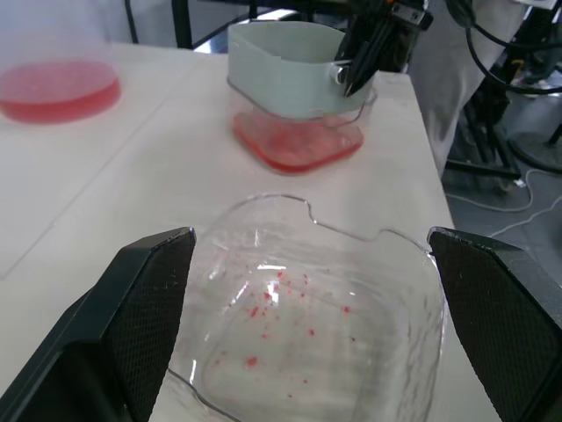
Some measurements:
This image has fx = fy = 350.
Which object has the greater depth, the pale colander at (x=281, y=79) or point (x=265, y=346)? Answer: pale colander at (x=281, y=79)
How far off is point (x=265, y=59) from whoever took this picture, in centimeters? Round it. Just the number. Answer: 33
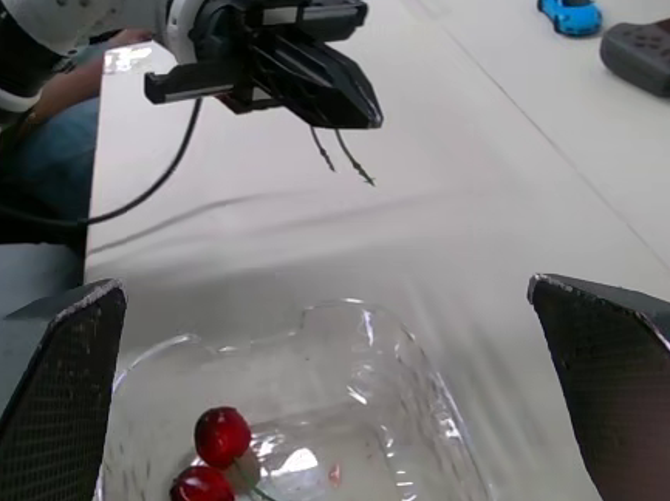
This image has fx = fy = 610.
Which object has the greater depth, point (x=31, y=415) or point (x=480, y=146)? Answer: point (x=480, y=146)
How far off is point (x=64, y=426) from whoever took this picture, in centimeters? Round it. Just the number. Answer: 7
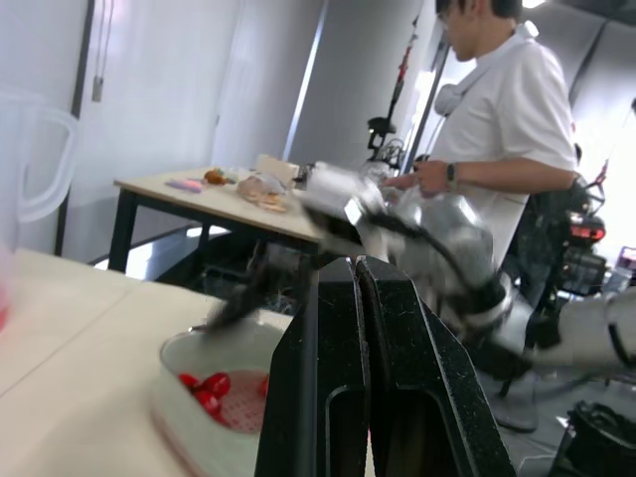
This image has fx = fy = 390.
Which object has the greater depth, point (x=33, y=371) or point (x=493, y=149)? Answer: point (x=493, y=149)
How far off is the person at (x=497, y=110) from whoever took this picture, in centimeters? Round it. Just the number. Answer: 94
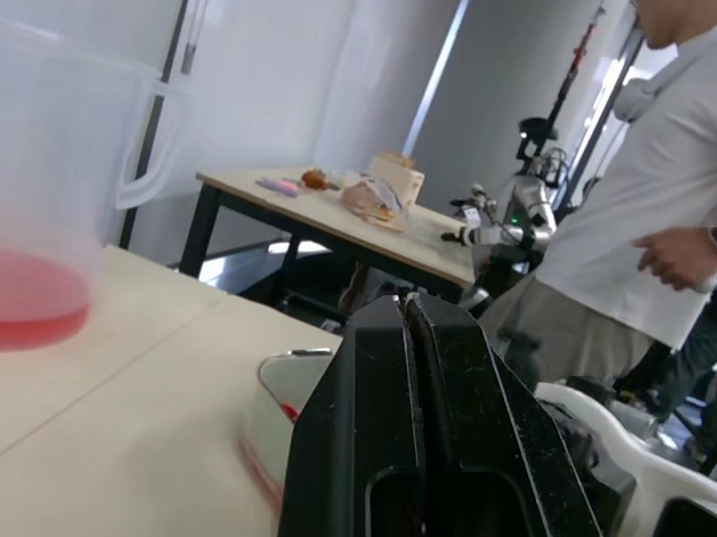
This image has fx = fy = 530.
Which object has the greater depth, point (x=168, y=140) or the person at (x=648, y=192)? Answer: person at (x=648, y=192)
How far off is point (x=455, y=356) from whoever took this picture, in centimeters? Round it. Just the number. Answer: 7
